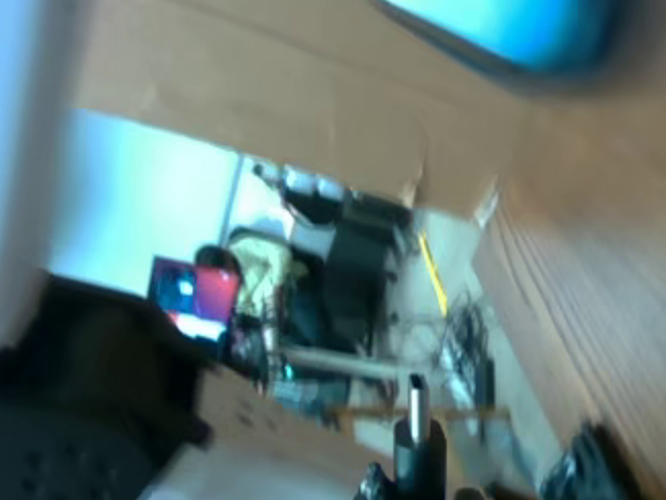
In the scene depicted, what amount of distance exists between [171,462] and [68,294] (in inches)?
3.57

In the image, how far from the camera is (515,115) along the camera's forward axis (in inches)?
33.11

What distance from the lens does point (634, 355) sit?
0.523 meters

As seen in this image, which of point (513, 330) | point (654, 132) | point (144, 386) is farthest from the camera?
point (513, 330)

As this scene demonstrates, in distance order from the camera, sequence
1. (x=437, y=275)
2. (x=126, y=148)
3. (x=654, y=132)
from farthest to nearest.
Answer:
(x=126, y=148) > (x=437, y=275) > (x=654, y=132)

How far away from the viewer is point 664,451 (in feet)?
1.516

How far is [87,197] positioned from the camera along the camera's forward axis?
3759mm

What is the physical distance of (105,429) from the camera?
27.3 centimetres

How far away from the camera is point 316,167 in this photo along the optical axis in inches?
33.87

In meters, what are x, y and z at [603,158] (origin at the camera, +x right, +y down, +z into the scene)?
(0.272, -0.093, 0.642)

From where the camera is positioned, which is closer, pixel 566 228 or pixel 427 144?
pixel 566 228

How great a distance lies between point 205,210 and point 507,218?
3.185 m

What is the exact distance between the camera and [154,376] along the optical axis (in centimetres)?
30.8

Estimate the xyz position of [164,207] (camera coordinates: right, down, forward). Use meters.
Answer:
(-0.895, -0.225, 3.837)

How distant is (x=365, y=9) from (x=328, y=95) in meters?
0.108

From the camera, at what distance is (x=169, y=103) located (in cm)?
81.7

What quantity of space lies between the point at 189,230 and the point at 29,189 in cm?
370.7

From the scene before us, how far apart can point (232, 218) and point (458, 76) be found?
10.834ft

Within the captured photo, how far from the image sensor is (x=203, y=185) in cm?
384.7

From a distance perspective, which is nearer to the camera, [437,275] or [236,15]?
[236,15]

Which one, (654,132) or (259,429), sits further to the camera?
(654,132)

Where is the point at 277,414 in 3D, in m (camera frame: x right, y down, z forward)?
(-0.027, 0.084, 0.345)

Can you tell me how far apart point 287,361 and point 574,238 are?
8.708ft
